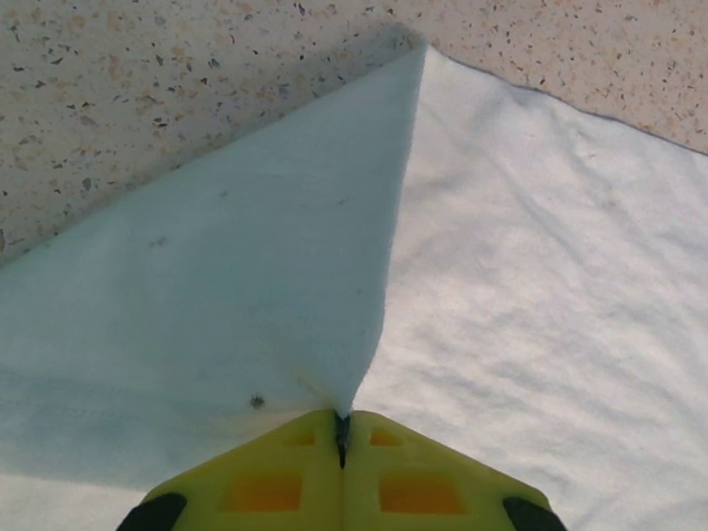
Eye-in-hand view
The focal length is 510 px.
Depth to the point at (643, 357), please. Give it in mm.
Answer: 206 mm.
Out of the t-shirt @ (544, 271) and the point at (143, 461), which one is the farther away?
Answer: The t-shirt @ (544, 271).
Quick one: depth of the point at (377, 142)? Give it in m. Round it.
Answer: 0.17 m.
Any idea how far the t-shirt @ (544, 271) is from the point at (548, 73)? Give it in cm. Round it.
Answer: 8 cm.
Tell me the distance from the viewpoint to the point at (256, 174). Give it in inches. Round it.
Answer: 6 in.
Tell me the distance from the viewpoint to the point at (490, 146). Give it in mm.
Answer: 189 mm.
